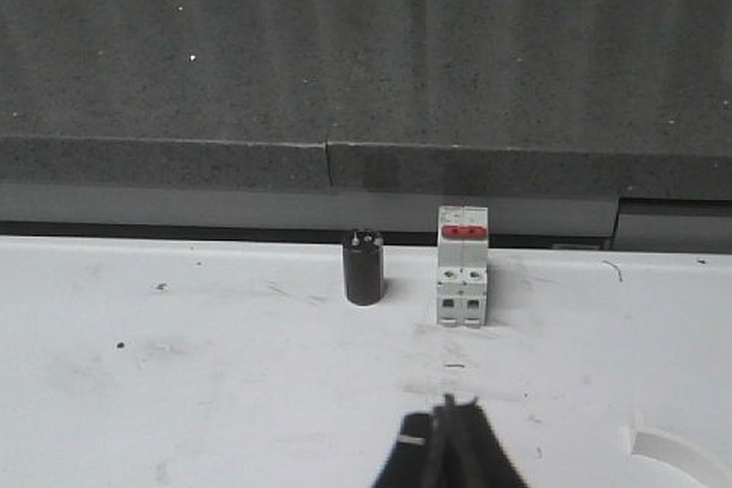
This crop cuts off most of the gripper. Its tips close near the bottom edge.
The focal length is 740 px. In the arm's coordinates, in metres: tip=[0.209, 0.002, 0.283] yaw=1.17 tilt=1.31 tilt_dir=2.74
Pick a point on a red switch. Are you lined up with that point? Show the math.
Red switch: pixel (461, 267)
Spot straight below the gripper: below the picture
Offset right in the picture ≈ 0.012 m
Offset up in the picture ≈ 0.348 m
Picture right, in the arm's axes = (cos(yaw), sin(yaw)) = (cos(1.17), sin(1.17)) = (0.390, 0.921)
Picture up, in the arm's axes = (-sin(yaw), cos(yaw)) = (-0.921, 0.390)
Move = offset right × picture right + offset up × picture up = 0.012 × (0.390, 0.921) + 0.348 × (-0.921, 0.390) = (-0.316, 0.147) m
Target = tip + move = (0.209, 0.002) + (-0.316, 0.147) = (-0.107, 0.149) m
Distance to move = √((-0.316)² + 0.147²) = 0.349 m
Lined up (within 0.02 m)? 0.349 ≥ 0.02, so no
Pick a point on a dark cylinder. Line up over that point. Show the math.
Dark cylinder: pixel (362, 267)
Spot straight below the gripper: below the picture
Offset right in the picture ≈ -0.058 m
Offset up in the picture ≈ 0.361 m
Picture right, in the arm's axes = (cos(yaw), sin(yaw)) = (cos(1.17), sin(1.17)) = (0.390, 0.921)
Picture up, in the arm's axes = (-sin(yaw), cos(yaw)) = (-0.921, 0.390)
Move = offset right × picture right + offset up × picture up = -0.058 × (0.390, 0.921) + 0.361 × (-0.921, 0.390) = (-0.355, 0.087) m
Target = tip + move = (0.209, 0.002) + (-0.355, 0.087) = (-0.146, 0.089) m
Distance to move = √((-0.355)² + 0.087²) = 0.366 m
Already lined up (within 0.02 m)? 0.366 ≥ 0.02, so no
